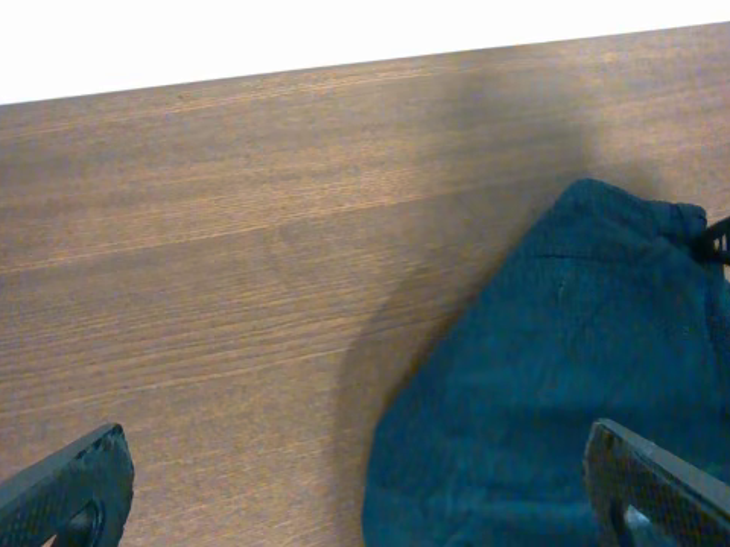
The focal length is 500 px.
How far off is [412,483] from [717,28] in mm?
580

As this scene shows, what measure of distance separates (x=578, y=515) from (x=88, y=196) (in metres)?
0.399

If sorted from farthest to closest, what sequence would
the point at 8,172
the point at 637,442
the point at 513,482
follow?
1. the point at 8,172
2. the point at 513,482
3. the point at 637,442

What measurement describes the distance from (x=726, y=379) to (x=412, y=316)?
0.217m

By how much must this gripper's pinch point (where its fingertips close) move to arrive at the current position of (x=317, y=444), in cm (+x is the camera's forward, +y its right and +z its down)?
(22.5, -3.0, 7.7)

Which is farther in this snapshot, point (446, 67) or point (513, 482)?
point (446, 67)

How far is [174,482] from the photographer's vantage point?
301 mm

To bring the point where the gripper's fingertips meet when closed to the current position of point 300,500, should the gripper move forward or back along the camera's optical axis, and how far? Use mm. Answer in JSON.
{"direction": "forward", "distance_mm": 211}

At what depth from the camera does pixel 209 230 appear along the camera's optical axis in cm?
36.9

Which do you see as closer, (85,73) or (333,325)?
(333,325)

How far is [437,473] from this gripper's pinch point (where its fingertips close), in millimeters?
227

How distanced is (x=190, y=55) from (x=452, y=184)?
0.237 metres

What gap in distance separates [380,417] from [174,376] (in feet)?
0.461

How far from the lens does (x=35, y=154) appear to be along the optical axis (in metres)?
0.375

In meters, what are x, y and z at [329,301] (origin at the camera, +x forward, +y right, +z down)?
(0.359, -0.026, 0.020)

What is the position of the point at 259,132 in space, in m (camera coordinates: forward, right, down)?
(0.407, -0.087, -0.116)

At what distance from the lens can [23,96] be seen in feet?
1.269

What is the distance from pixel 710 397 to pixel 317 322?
27.3 cm

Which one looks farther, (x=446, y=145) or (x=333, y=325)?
(x=446, y=145)

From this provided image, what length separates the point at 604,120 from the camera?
0.461 meters

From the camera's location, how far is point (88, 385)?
12.46 inches

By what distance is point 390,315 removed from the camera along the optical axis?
1.183 ft

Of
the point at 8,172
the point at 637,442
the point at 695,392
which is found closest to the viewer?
the point at 637,442

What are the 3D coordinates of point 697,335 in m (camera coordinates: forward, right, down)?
(0.343, 0.232, 0.043)

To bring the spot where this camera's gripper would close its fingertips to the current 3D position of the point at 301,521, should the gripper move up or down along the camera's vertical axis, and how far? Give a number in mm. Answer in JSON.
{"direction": "down", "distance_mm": 119}

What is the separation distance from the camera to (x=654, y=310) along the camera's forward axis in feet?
1.142

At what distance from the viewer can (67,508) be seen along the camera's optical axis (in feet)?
0.246
